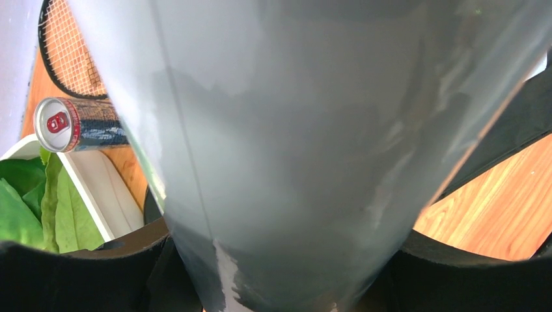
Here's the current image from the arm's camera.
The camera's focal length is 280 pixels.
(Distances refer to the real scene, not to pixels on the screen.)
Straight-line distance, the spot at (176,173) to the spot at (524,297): 56 millimetres.
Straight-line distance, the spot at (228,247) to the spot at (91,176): 372 millimetres.
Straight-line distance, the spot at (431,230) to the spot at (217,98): 295 millimetres.
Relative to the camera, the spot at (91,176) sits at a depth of 355 millimetres.
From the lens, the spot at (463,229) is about 270 millimetres away.
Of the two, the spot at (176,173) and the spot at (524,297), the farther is the spot at (176,173).
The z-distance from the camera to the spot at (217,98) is 47 millimetres.
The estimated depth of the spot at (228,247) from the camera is 64 millimetres.
